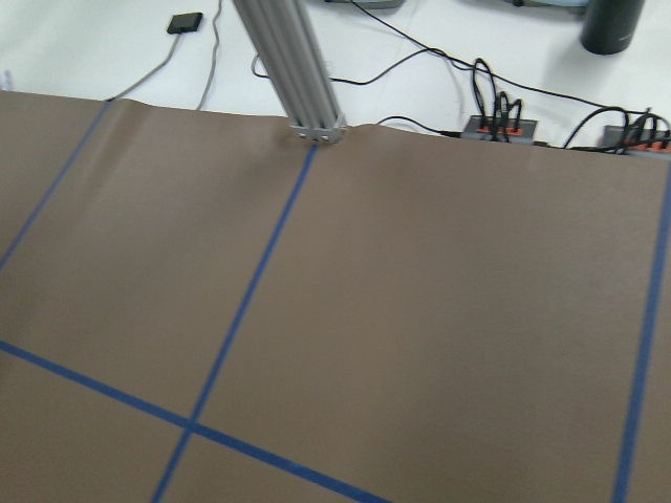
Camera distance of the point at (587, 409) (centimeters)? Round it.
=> The depth is 42 cm.
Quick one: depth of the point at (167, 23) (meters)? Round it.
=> Estimated at 1.04 m.
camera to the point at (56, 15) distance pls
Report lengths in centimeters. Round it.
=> Estimated at 119 cm.
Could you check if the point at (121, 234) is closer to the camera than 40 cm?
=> no
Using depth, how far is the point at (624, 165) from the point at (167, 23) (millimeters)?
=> About 942 mm, straight-line.
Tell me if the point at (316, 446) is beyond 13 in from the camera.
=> yes
